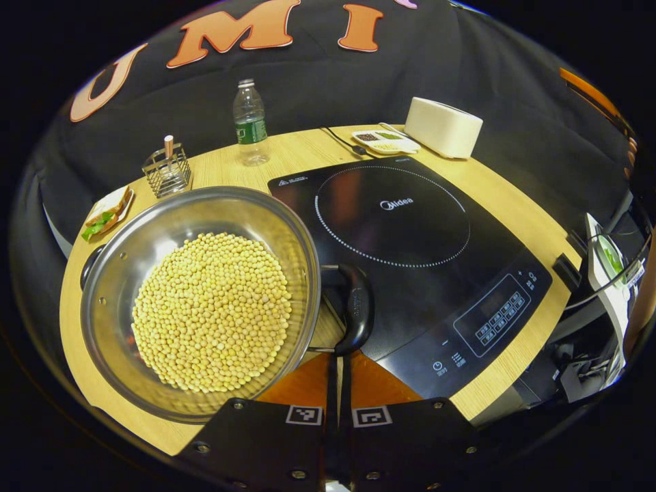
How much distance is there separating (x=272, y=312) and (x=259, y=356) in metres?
0.046

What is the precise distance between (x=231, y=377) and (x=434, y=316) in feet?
0.586

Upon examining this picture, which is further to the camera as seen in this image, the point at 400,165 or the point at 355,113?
the point at 355,113

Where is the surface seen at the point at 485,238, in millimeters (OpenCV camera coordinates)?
(184, -11, 205)

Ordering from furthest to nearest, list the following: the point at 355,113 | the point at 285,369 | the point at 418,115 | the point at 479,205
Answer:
the point at 355,113 → the point at 418,115 → the point at 479,205 → the point at 285,369

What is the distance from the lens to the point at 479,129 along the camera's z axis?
34.7 cm

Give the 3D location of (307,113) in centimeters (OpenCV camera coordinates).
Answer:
(-6.8, -45.6, 54.2)

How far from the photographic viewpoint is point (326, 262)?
7.41 inches

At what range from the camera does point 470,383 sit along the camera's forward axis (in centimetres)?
13.6

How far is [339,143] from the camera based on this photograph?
47.8 cm

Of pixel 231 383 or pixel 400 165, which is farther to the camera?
pixel 400 165

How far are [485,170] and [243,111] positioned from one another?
580 mm

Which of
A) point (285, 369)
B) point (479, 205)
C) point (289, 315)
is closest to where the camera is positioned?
point (285, 369)

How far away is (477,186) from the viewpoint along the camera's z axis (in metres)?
0.356

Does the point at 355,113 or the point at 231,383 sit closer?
the point at 231,383

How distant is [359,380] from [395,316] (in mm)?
75

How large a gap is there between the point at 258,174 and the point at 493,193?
47.9 cm

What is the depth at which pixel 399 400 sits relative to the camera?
0.069 metres

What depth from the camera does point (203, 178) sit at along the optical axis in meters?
0.383

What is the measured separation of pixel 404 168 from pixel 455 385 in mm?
315

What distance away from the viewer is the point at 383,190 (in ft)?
0.833

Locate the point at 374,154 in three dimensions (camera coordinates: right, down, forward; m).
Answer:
(0.099, -0.225, 0.423)

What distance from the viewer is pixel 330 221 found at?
219 millimetres
